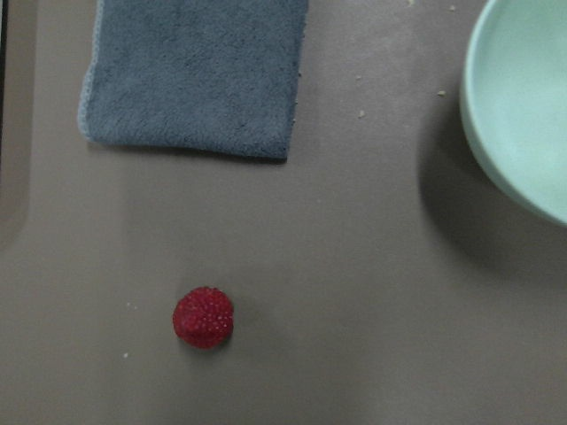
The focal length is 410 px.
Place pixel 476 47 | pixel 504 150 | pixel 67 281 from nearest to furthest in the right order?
pixel 476 47 < pixel 504 150 < pixel 67 281

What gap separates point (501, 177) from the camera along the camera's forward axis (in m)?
0.175

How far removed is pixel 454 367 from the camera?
221 mm

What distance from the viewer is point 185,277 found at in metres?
0.240

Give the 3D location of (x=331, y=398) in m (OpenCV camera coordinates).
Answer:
(0.026, 0.103, 0.226)

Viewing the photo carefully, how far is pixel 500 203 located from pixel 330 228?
0.312 ft

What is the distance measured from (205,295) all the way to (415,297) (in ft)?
0.375

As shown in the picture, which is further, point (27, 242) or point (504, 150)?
point (27, 242)

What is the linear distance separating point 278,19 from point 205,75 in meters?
0.054

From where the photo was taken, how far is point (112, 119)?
0.235 m

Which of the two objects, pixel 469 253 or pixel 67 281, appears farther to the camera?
pixel 67 281

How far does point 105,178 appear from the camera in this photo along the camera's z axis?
0.250 m

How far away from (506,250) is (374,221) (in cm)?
7.3

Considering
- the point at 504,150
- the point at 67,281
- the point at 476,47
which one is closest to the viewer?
the point at 476,47

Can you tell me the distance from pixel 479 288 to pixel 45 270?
253mm

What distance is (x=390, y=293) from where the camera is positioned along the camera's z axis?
228mm

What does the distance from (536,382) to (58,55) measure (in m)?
0.340

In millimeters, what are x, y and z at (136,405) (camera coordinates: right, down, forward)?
(-85, 112, 235)

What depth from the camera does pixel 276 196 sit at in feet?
0.783

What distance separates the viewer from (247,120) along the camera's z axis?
9.17 inches

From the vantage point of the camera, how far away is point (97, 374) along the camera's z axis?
23.9 centimetres

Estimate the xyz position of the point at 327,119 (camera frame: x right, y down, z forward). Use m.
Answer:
(0.025, -0.053, 0.240)
